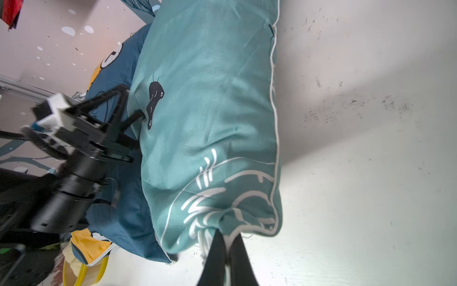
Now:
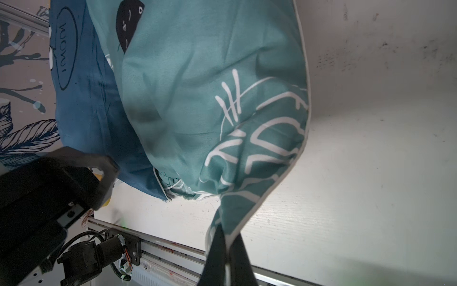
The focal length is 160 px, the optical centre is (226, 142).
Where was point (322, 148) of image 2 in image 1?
[324, 190]
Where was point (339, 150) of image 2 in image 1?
[340, 191]
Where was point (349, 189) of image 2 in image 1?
[361, 230]
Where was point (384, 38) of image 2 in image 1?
[351, 97]
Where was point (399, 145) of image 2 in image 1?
[393, 180]
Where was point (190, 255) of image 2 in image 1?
out of view
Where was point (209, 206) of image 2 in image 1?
hidden
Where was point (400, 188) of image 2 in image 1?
[409, 225]
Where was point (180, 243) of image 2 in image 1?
out of view
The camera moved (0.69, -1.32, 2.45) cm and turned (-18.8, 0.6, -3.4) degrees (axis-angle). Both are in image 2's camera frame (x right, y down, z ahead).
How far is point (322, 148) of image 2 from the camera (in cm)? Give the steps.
Match in image 1: (324, 190)
Lens distortion: small
Without the rotation = (324, 190) rotated by (18.8, -0.6, 3.4) degrees = (316, 141)
Disparity in y = 141 - 148 = -7 px, too small to triangulate
Depth ≈ 22.3 cm
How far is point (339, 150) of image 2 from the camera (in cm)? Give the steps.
Match in image 1: (340, 191)
Lens distortion: small
Without the rotation = (340, 191) rotated by (18.8, -0.6, 3.4) degrees = (331, 143)
Disparity in x = 331 - 339 = -8 px, too small to triangulate
Depth ≈ 21.2 cm
